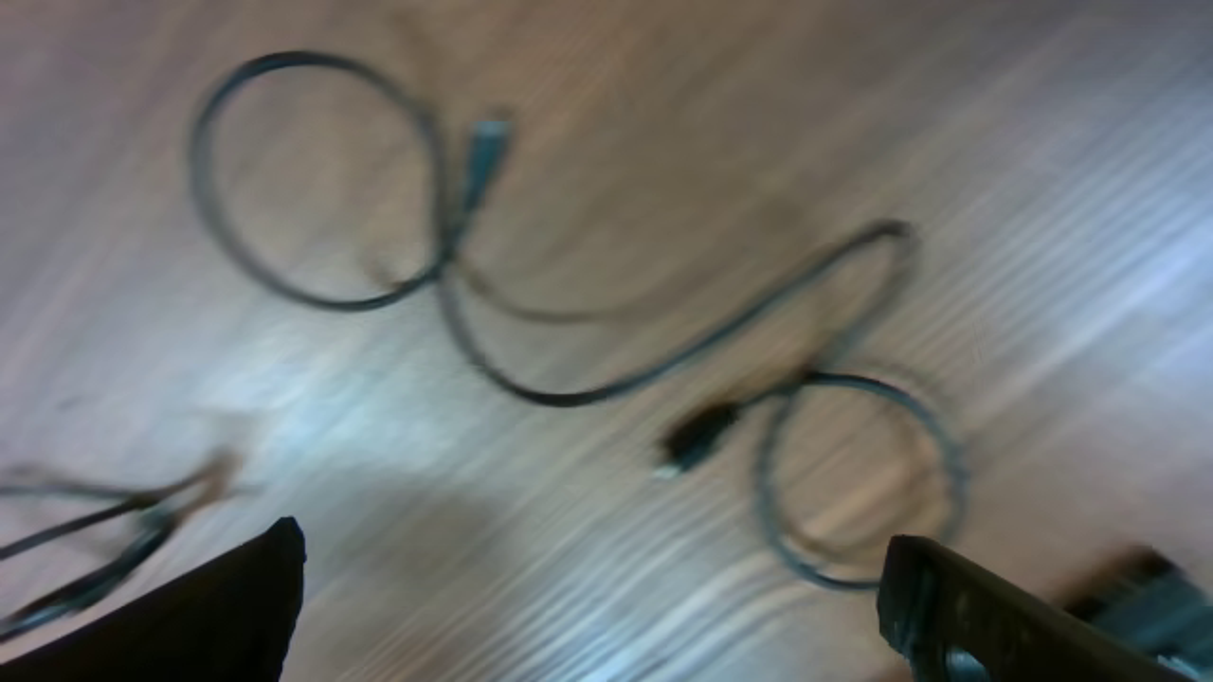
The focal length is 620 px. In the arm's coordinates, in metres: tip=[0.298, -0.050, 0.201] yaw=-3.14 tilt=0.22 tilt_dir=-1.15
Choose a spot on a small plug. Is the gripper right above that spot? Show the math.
Small plug: at (692, 438)
Where the gripper would land: (642, 313)
Offset right in the picture ~ 0.027 m
Offset up in the picture ~ -0.064 m
Picture right, in the arm's axes = (cos(yaw), sin(yaw)) = (cos(-3.14), sin(-3.14)) = (-1.000, -0.002)
Picture up, in the arm's axes = (-sin(yaw), cos(yaw)) = (0.002, -1.000)
Move = offset right * picture right + offset up * picture up = 0.027 * (-1.000, -0.002) + (-0.064) * (0.002, -1.000) = (-0.027, 0.064) m
Target = tip + move = (0.298, -0.050) + (-0.027, 0.064) = (0.271, 0.014) m
Distance to move = sqrt((-0.027)**2 + 0.064**2) = 0.069 m
Lined up (within 0.02 m)? 0.069 >= 0.02, so no
